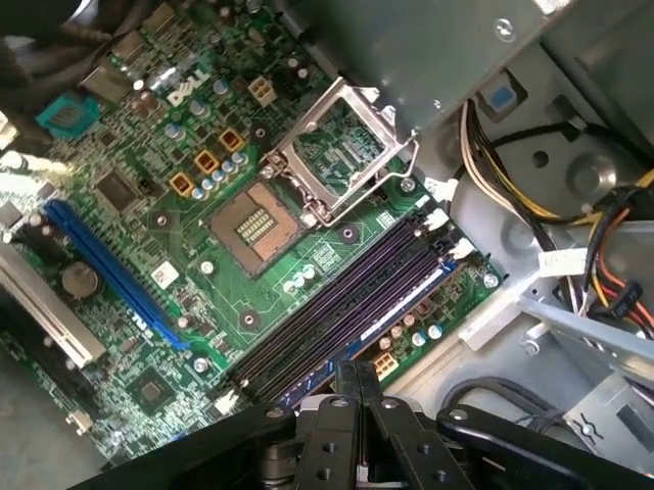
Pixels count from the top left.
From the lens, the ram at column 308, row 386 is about 8.4 inches away.
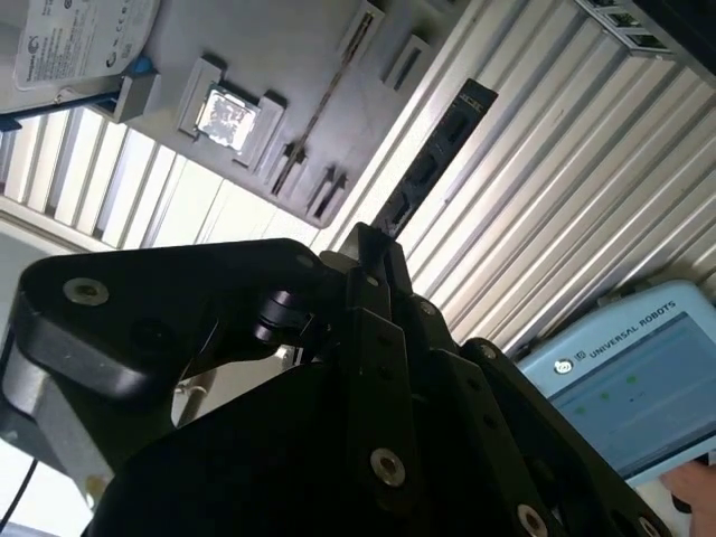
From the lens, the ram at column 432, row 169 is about 5.4 inches away.
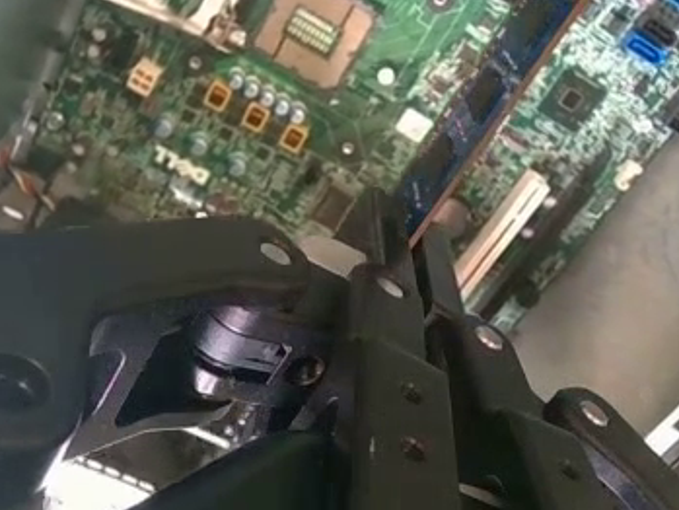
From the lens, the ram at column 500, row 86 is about 5.6 inches away.
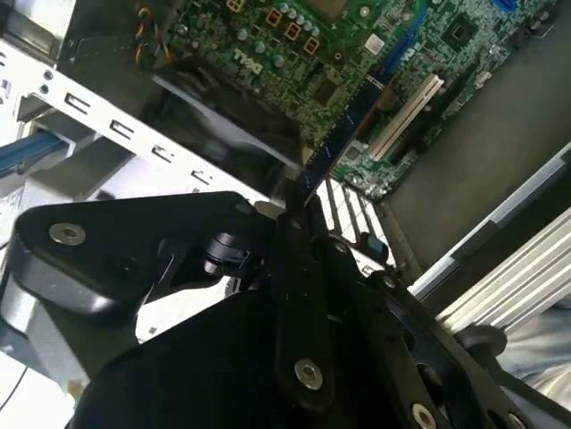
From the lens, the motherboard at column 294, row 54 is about 11.7 inches away.
